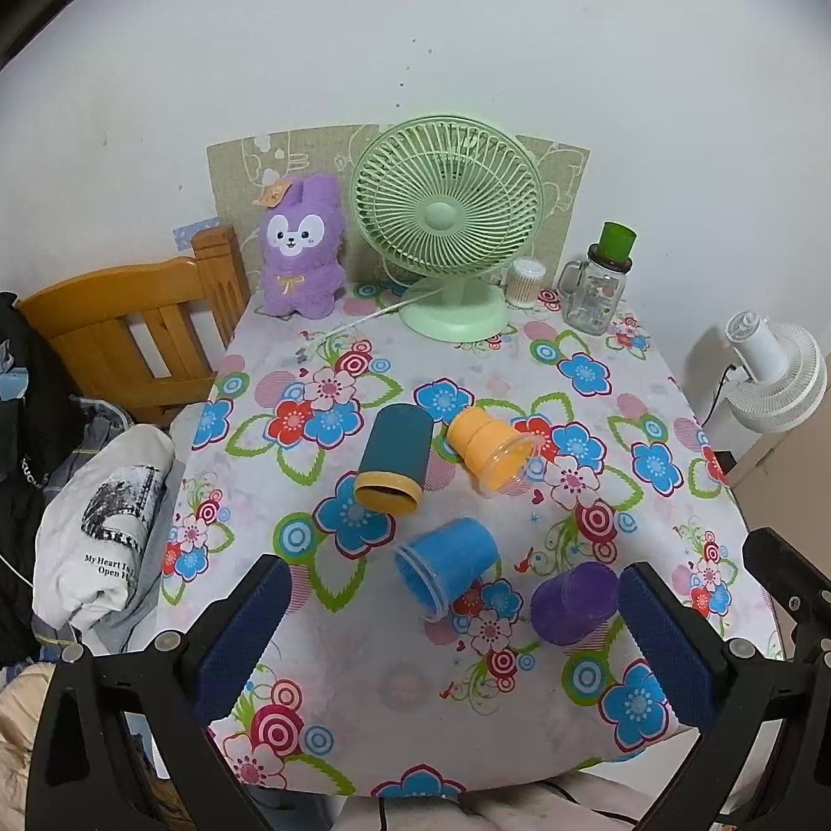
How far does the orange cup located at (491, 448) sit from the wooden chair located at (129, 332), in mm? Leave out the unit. 787
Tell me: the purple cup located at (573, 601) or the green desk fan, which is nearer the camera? purple cup
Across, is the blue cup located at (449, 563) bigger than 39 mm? Yes
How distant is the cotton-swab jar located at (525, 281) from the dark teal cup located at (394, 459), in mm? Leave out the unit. 401
